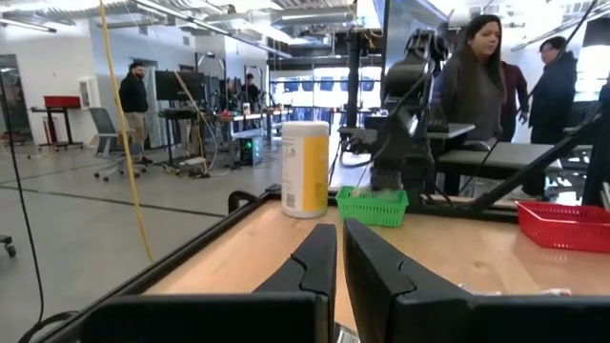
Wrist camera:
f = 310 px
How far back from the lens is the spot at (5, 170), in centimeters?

Around 459.2 cm

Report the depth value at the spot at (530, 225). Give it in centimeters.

Around 58.9 cm

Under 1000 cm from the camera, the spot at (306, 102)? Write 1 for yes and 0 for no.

1

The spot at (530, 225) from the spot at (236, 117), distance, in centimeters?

Around 460.1 cm

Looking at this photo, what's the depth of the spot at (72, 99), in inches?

Around 218.1 in

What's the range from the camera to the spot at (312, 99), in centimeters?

Around 500.7 cm

